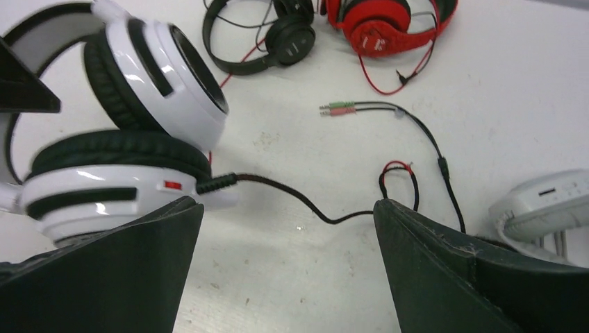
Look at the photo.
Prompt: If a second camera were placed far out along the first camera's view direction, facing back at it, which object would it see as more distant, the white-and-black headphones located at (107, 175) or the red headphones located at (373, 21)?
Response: The white-and-black headphones.

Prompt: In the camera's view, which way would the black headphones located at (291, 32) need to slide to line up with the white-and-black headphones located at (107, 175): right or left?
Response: Left.

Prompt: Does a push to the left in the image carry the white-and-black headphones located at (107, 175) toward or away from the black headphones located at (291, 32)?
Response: Away from.

